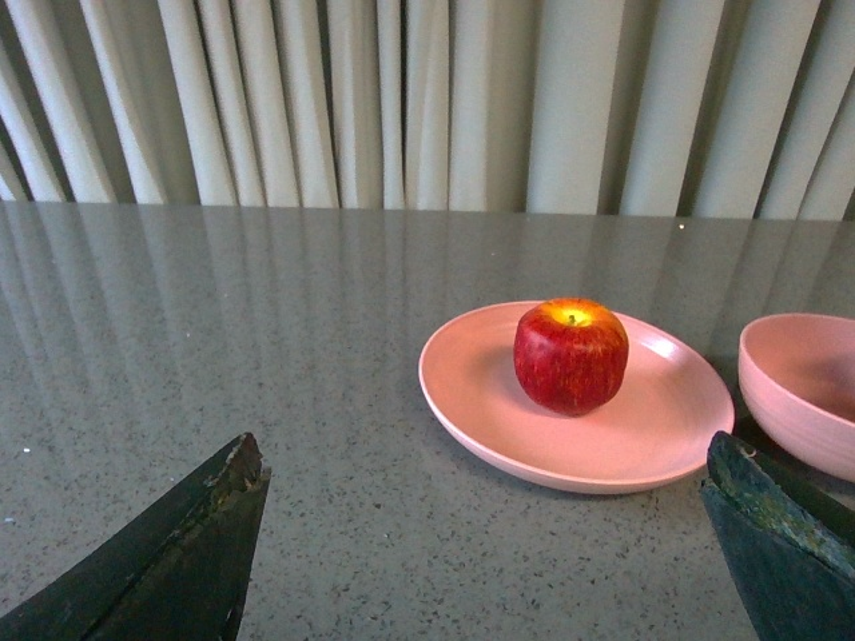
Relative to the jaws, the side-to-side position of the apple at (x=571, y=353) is 7.5 cm to the right.
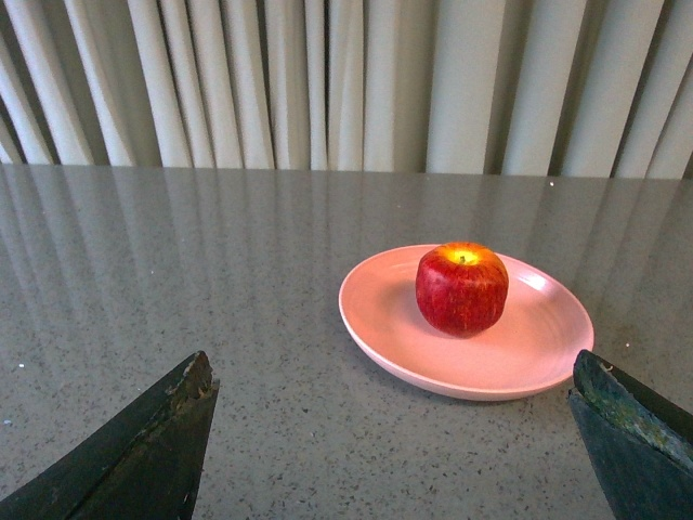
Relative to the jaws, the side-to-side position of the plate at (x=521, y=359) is 12.4 cm to the right.
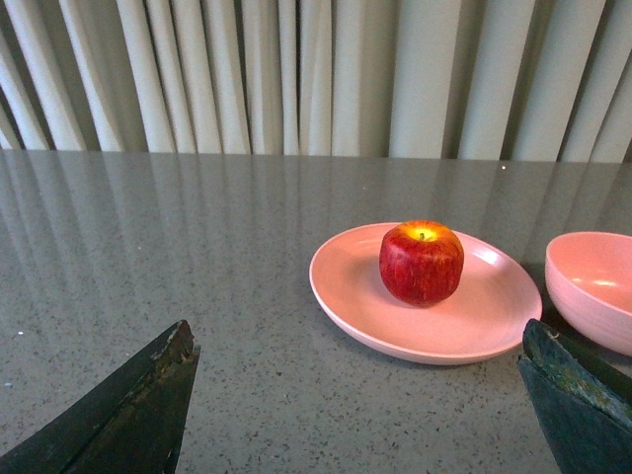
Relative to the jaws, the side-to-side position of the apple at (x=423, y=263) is 7.6 cm to the right.
